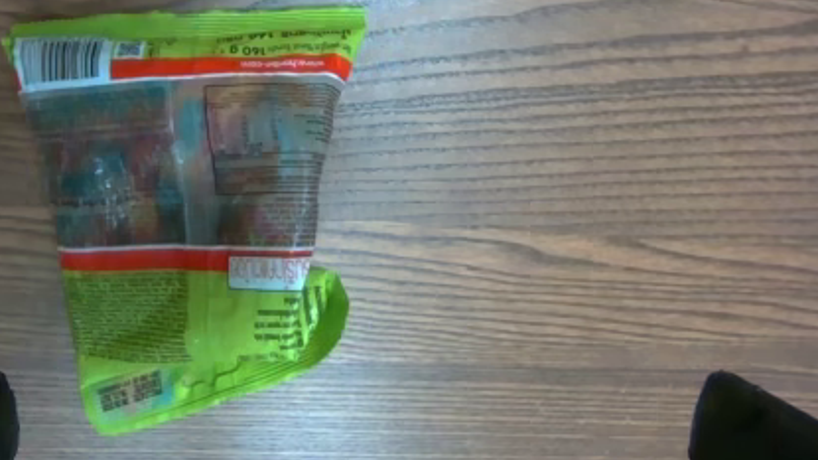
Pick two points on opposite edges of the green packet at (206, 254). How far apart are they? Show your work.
Real span ≈ 15.8 cm
Endpoints: (182, 15), (222, 402)
Apparent span = √((222 − 182)² + (402 − 15)²) = 389 px
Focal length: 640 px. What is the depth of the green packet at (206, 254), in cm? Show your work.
Depth = focal length × real span ÷ apparent span = 640 × 15.8 ÷ 389 = 26.0 cm
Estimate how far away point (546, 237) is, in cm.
32.1
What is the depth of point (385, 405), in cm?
32.9
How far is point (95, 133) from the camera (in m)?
0.25
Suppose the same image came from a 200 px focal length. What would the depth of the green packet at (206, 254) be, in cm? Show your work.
Depth = focal length × real span ÷ apparent span = 200 × 15.8 ÷ 389 = 8.1 cm
